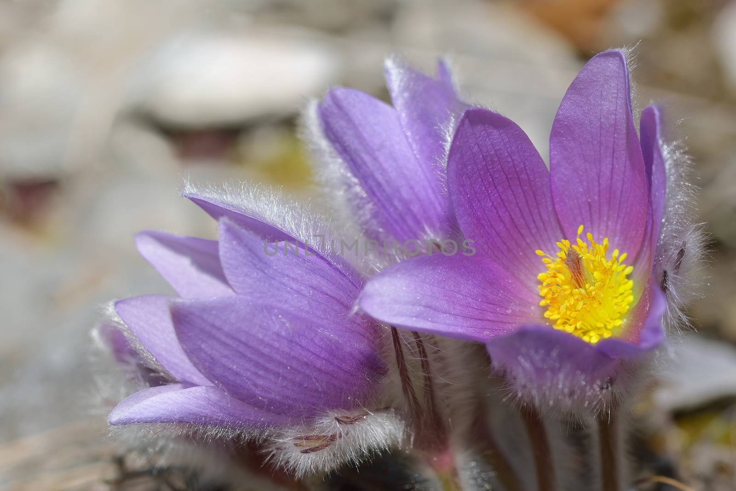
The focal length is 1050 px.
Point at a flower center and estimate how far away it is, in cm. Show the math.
Position in the image: (586, 288)
Endpoints: (578, 227), (600, 338)
Apparent span = √((600 − 578)² + (338 − 227)²) = 113 px
Actual span ≈ 1.8 cm
Depth = focal length × actual span / apparent span = 1050 × 1.8 / 113 = 16.7 cm
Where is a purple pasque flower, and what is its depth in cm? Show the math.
Position in the image: (548, 245)
Endpoints: (506, 375), (615, 51)
Apparent span = √((615 − 506)² + (375 − 51)²) = 342 px
Actual span ≈ 5.1 cm
Depth = focal length × actual span / apparent span = 1050 × 5.1 / 342 = 15.7 cm
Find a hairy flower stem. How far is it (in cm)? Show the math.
Position in the image: (429, 398)
Endpoints: (414, 331), (439, 447)
Apparent span = √((439 − 414)² + (447 − 331)²) = 119 px
Actual span ≈ 1.8 cm
Depth = focal length × actual span / apparent span = 1050 × 1.8 / 119 = 15.9 cm
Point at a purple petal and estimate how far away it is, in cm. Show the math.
Position in the image: (280, 353)
Endpoints: (176, 328), (376, 375)
Apparent span = √((376 − 176)² + (375 − 328)²) = 205 px
Actual span ≈ 2.8 cm
Depth = focal length × actual span / apparent span = 1050 × 2.8 / 205 = 14.3 cm
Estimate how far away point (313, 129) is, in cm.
17.3
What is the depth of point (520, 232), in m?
0.164
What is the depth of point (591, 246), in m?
0.165
